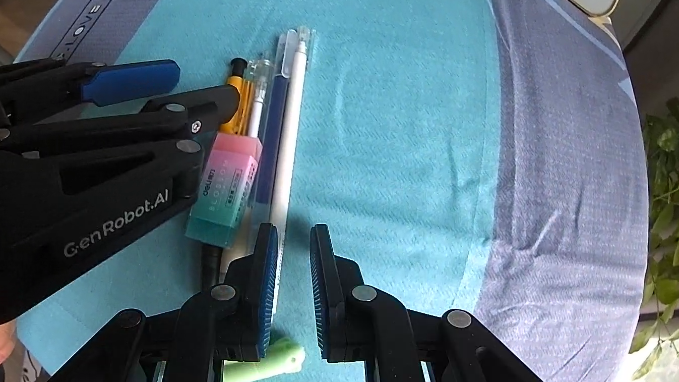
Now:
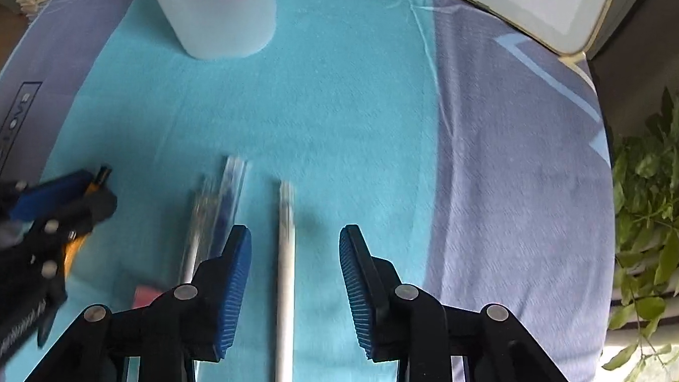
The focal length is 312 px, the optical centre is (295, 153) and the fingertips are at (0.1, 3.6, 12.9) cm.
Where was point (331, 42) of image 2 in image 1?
out of view
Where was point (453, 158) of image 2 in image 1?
[512, 64]
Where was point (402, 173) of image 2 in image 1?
[473, 68]
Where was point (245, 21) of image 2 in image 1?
out of view
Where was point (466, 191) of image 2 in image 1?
[524, 90]
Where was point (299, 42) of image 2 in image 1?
out of view
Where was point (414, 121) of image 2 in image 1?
[478, 34]
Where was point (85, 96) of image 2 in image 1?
out of view
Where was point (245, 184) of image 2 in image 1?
[341, 61]
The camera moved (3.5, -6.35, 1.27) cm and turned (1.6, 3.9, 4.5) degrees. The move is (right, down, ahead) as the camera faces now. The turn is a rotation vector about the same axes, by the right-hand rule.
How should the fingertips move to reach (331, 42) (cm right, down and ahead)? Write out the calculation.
In image 1: out of view, so can't triangulate
Depth by eye ~ 18.9 cm
Right of the camera ~ 2.3 cm
Down from the camera ~ -7.1 cm
Offset = (right, down, depth) - fingertips = (2.3, -7.1, 18.9) - (0.1, 3.6, 12.9) = (2.2, -10.7, 6.0) cm
Between the fingers? no
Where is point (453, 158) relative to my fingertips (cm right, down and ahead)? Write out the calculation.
In image 1: (512, 64)
Lens distortion: too large to triangulate
Depth by eye ~ 15.2 cm
Right of the camera ~ 8.5 cm
Down from the camera ~ 0.2 cm
Offset = (right, down, depth) - fingertips = (8.5, 0.2, 15.2) - (0.1, 3.6, 12.9) = (8.4, -3.4, 2.3) cm
Between the fingers? no
